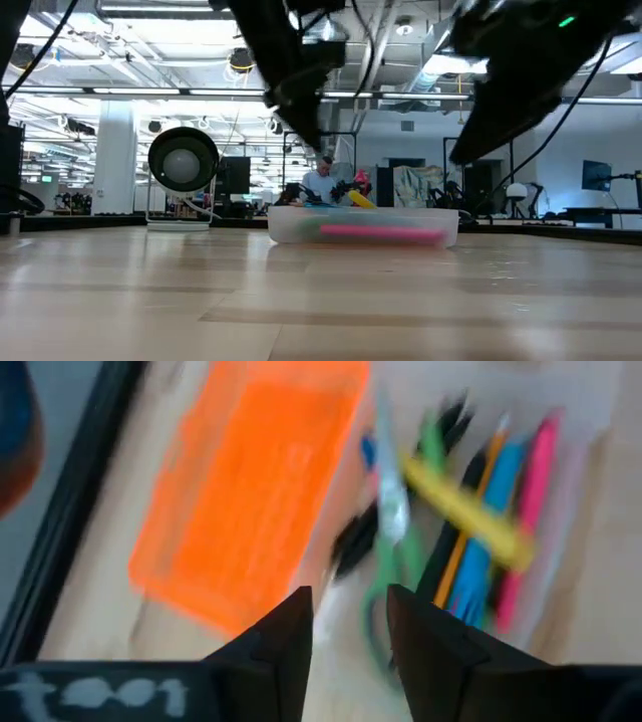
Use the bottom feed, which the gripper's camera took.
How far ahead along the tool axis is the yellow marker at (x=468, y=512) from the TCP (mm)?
Around 74 mm
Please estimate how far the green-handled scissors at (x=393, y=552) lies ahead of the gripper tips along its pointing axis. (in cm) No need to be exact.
Around 9 cm
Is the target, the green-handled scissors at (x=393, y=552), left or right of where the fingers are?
Right
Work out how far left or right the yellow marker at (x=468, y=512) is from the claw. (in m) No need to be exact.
0.07 m right
